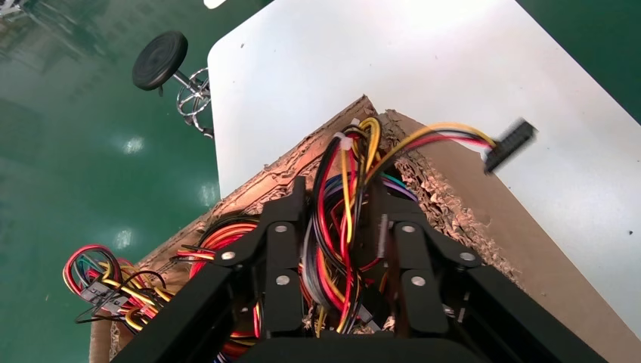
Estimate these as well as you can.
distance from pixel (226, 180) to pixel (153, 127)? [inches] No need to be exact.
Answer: 73 inches.
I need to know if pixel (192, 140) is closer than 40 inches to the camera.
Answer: No.
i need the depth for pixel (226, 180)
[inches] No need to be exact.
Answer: 25 inches.
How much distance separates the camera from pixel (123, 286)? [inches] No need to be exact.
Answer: 8 inches.
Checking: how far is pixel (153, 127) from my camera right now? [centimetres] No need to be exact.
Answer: 219 centimetres.
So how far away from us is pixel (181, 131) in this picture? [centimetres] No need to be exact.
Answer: 207 centimetres.
